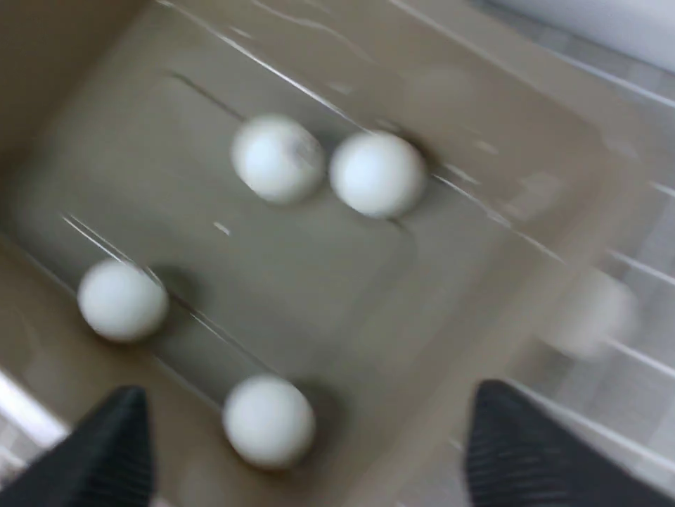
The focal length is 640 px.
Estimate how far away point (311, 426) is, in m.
0.300
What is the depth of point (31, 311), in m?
0.315
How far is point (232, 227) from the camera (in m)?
0.341
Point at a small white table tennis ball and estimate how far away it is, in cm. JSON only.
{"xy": [377, 166], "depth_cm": 29.8}
